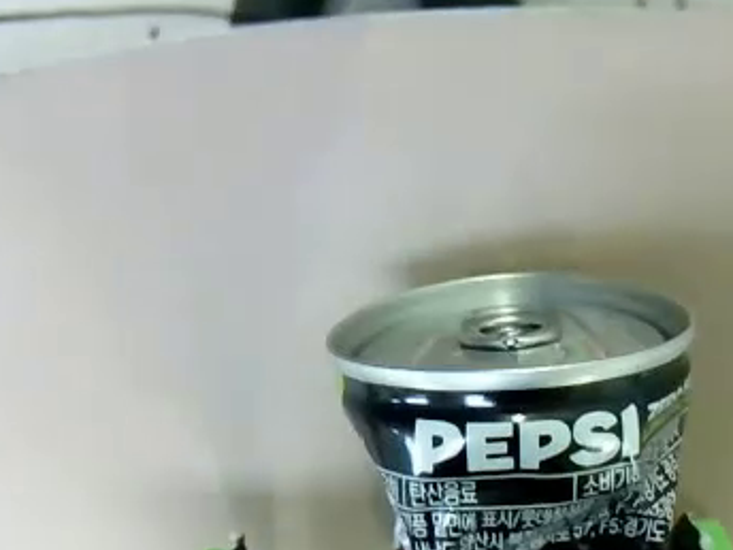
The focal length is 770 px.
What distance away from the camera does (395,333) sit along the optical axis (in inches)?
4.21

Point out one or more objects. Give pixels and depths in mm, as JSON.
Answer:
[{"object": "dark can", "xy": [518, 484], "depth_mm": 97}]

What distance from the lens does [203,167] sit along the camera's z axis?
142mm

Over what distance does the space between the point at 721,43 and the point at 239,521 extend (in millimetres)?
131

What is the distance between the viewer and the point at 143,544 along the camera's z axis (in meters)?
0.165

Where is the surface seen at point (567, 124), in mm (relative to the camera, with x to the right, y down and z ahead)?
(32, -25, 123)

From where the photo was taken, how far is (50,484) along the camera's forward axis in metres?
0.169

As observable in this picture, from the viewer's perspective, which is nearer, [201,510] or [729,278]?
[729,278]

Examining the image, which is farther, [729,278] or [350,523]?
[350,523]

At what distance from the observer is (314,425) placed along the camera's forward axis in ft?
0.484

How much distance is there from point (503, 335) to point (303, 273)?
51mm

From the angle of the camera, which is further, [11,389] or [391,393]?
[11,389]

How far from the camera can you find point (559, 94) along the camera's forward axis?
0.402ft

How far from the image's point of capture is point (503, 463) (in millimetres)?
96

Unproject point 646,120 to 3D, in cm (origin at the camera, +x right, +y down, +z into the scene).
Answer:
(4.5, -2.6, 12.0)

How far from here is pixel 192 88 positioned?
0.139m

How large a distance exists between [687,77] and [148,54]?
9.6 cm

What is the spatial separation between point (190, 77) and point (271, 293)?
0.043 m
